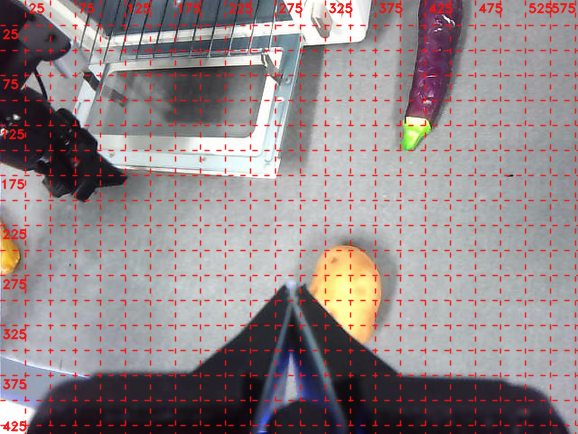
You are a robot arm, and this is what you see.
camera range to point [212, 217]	46.8 cm
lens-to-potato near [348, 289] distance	34.5 cm
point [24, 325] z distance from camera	51.4 cm
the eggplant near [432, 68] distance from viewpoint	38.9 cm
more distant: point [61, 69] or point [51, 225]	Point [51, 225]
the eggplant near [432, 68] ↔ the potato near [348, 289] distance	22.5 cm
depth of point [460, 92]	41.1 cm
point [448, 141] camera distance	40.4 cm
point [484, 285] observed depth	36.4 cm
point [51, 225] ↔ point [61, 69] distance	27.1 cm
